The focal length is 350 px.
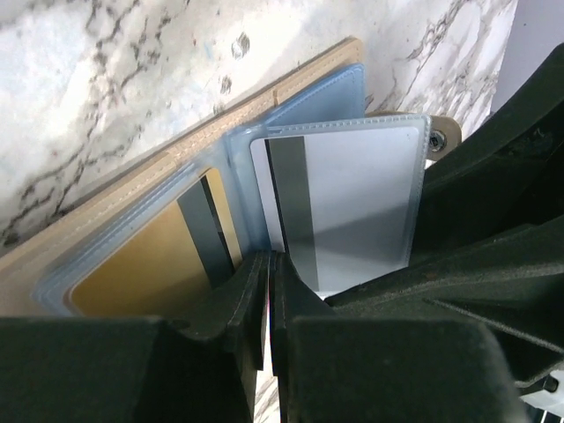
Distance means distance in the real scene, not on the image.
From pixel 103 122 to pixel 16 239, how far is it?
33 millimetres

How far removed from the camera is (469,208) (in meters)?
0.142

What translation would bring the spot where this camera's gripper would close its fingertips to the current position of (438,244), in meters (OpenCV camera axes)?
(0.076, -0.006, 0.006)

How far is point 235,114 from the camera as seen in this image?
0.368 ft

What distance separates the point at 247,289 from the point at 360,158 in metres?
0.057

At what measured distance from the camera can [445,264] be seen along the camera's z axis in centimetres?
10.9

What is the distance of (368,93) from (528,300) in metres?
0.119

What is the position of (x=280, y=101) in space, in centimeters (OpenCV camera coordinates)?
(-0.2, -4.2, 12.6)

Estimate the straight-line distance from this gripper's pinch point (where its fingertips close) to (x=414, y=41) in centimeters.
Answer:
15.4

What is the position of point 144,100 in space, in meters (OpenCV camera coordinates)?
(-0.036, -0.030, 0.088)

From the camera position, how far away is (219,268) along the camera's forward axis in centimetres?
12.6

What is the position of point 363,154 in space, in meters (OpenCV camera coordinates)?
(0.026, -0.020, 0.114)

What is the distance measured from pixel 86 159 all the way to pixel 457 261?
4.29 inches

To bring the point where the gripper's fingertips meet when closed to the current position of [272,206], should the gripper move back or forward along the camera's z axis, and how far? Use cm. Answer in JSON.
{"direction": "back", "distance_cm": 2.0}

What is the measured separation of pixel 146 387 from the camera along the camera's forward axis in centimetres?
3.0

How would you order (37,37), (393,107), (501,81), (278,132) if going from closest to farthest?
1. (37,37)
2. (278,132)
3. (393,107)
4. (501,81)

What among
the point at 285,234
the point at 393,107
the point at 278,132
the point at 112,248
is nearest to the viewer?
the point at 112,248

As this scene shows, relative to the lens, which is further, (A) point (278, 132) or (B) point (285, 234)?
(B) point (285, 234)

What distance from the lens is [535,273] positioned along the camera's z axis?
0.097 m

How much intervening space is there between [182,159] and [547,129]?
12.5 centimetres

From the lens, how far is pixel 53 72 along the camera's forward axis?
7.1cm

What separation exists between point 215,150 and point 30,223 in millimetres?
53

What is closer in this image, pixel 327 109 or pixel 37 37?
pixel 37 37

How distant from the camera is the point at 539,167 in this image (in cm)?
13.1

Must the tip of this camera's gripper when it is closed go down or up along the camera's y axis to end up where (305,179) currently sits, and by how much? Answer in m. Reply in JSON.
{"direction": "up", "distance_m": 0.032}

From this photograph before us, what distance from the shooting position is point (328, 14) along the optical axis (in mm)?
131

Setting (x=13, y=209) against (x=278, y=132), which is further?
(x=278, y=132)
